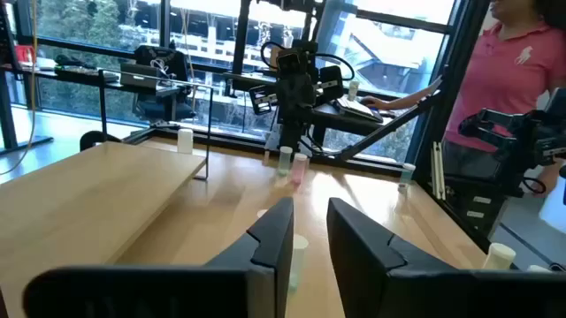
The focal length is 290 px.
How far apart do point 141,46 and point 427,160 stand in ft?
8.98

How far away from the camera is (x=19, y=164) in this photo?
2360mm

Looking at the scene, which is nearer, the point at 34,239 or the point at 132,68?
the point at 34,239

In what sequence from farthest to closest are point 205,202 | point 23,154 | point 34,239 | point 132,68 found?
point 23,154 > point 132,68 > point 205,202 > point 34,239

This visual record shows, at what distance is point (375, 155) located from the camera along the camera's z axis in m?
0.88

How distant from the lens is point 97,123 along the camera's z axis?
3.50 meters

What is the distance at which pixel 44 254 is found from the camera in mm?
261

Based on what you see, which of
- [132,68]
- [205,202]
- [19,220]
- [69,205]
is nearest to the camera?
[19,220]

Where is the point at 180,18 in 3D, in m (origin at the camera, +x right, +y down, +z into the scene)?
(-1.092, -1.497, 2.962)

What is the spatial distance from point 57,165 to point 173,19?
3063mm

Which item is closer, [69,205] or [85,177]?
[69,205]

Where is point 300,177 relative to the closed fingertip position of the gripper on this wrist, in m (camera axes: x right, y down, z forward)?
(0.022, 0.017, 0.519)

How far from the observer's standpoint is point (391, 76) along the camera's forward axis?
2.79 meters

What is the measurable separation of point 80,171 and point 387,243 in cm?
47.6

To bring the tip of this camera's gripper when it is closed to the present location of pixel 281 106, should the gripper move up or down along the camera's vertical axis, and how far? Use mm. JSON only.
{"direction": "up", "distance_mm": 128}

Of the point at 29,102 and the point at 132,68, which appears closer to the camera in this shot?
the point at 132,68

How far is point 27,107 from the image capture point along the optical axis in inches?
125.20

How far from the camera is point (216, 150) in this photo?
74.6cm

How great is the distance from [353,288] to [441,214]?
24.20 inches

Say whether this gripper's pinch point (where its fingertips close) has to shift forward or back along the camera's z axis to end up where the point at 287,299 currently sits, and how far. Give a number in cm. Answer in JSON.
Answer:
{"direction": "forward", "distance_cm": 20.9}

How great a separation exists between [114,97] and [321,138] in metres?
3.02

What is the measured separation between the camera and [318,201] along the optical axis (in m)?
0.56

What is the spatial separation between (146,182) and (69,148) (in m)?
3.10

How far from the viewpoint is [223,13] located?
116.35 inches

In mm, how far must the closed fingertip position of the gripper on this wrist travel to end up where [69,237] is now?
298

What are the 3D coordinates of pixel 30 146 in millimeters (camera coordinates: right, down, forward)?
(-2465, -148, 2735)

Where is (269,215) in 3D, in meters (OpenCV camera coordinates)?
(-0.005, 0.016, 0.086)
